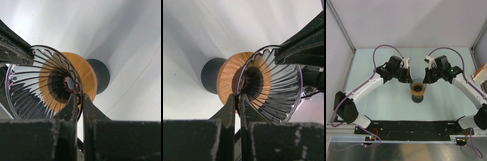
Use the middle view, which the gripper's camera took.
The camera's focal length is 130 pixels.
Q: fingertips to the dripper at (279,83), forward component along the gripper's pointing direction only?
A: 45 mm
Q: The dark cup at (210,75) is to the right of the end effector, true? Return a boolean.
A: false
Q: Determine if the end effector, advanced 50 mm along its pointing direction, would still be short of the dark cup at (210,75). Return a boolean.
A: true
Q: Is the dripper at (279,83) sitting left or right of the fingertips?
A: right
